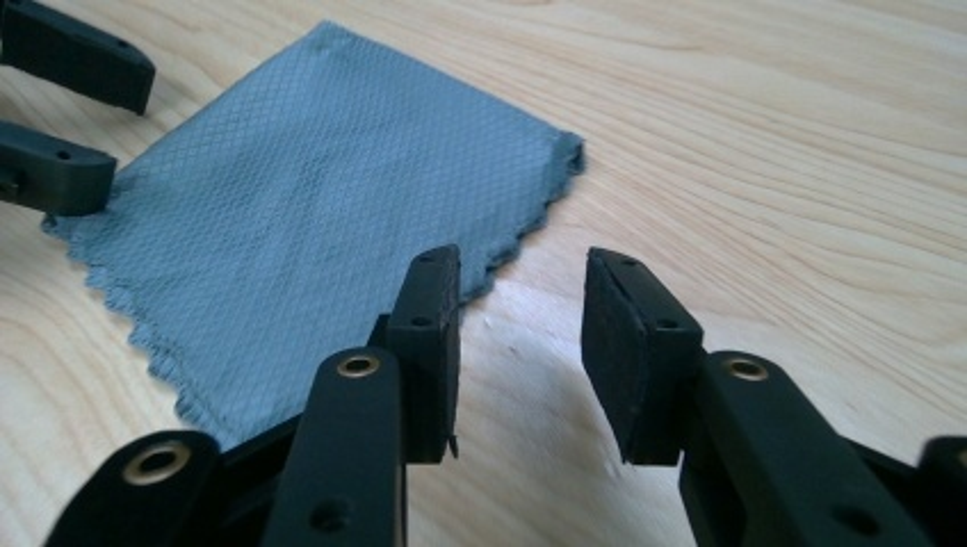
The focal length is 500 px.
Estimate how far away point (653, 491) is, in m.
0.105
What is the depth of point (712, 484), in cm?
6.8
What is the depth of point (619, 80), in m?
0.176
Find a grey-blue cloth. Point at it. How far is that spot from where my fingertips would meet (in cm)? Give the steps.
Where the fingertips would meet: pixel (521, 311), depth ≈ 11.2 cm
Grey-blue cloth: pixel (354, 162), depth ≈ 15.8 cm
Forward = object depth - fingertip depth = 15.8 - 11.2 = 4.6 cm
Right of the fingertips ≈ -5.0 cm
Down from the fingertips ≈ -4.4 cm
Total distance = √(forward² + right² + down²) = √(4.6² + (-5.0)² + (-4.4)²) = 8.1 cm
